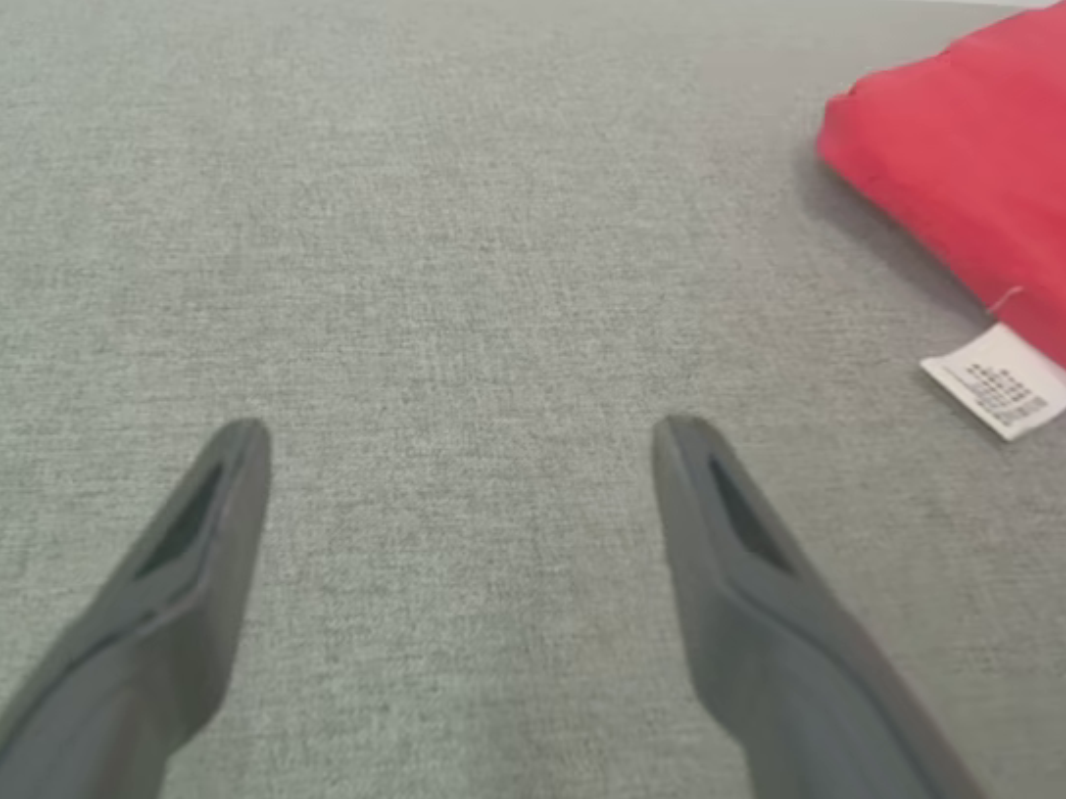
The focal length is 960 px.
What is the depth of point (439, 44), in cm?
34.4
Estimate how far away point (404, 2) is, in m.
0.380
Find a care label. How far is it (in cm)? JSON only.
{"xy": [1002, 376], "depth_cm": 22.7}
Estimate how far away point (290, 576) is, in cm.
17.5
